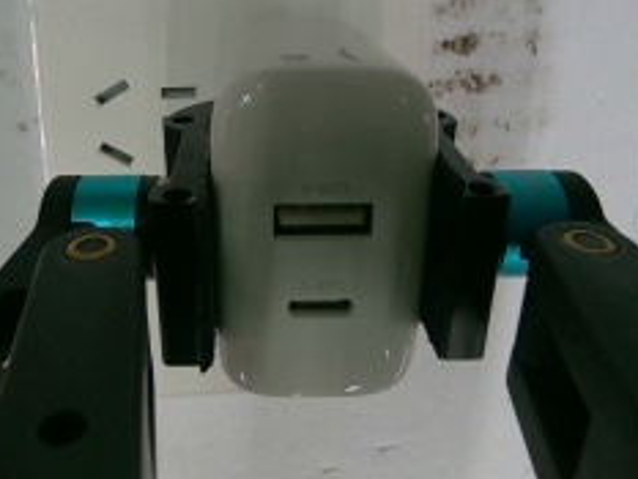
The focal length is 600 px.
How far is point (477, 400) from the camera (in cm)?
19.0
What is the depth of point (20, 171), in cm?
15.9
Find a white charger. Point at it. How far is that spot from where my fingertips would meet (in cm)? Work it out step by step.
Where the fingertips would meet: pixel (292, 187), depth ≈ 11.2 cm
White charger: pixel (324, 132), depth ≈ 8.4 cm
Forward = object depth - fingertip depth = 8.4 - 11.2 = -2.8 cm
Right of the fingertips ≈ 0.2 cm
Down from the fingertips ≈ -0.9 cm
Straight-line distance = √(forward² + right² + down²) = √((-2.8)² + 0.2² + (-0.9)²) = 2.9 cm
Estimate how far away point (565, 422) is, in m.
0.067
